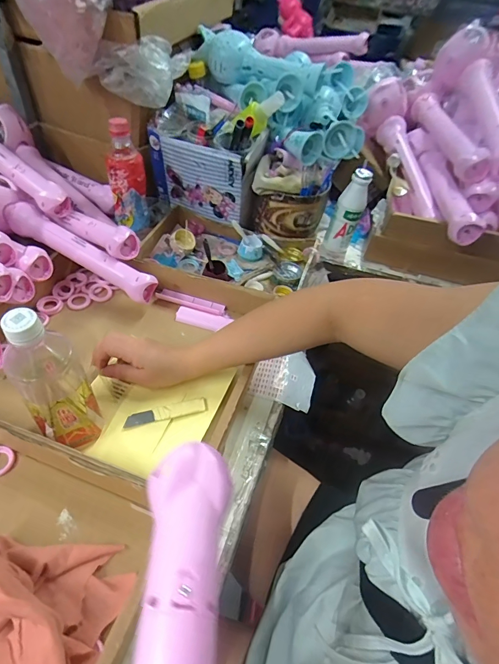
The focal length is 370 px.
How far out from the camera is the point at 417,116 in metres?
0.86

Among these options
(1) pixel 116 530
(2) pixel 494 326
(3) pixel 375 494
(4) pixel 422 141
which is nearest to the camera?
(2) pixel 494 326

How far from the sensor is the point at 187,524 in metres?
0.18

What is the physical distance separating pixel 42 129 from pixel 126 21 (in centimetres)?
27.8

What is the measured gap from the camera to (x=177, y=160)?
664 millimetres

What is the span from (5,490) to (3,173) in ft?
1.60

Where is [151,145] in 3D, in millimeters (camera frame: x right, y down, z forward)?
(-179, -315, 675)

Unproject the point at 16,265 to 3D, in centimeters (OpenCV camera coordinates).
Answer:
(-33.9, -9.0, 51.2)

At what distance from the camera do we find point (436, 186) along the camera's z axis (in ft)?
2.43

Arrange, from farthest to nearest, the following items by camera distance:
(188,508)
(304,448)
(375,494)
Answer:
(304,448) → (375,494) → (188,508)

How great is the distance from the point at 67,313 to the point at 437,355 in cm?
51.5

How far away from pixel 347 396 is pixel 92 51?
3.044 ft

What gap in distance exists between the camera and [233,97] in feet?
2.35

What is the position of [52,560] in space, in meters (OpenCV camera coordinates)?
(-0.184, 0.215, 0.299)

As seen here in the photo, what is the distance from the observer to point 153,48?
57.5 centimetres

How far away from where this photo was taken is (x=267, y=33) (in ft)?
3.99

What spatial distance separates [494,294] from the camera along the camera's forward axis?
23.2cm

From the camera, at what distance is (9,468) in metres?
0.38

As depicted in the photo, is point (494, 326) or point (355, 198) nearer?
point (494, 326)

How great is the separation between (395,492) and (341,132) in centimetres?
54.0

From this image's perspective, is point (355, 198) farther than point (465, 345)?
Yes

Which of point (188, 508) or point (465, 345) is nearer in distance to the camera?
point (188, 508)

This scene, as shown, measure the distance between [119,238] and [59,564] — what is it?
0.43 metres
